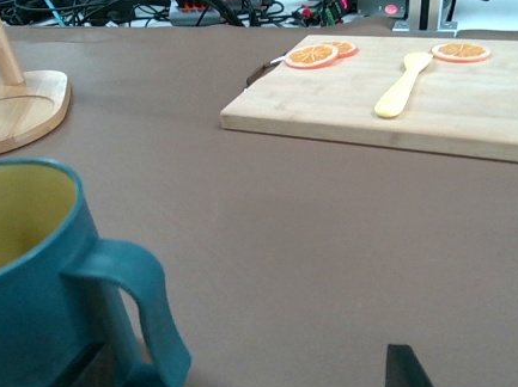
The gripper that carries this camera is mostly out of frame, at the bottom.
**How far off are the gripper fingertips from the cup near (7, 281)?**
Approx. 84 millimetres.

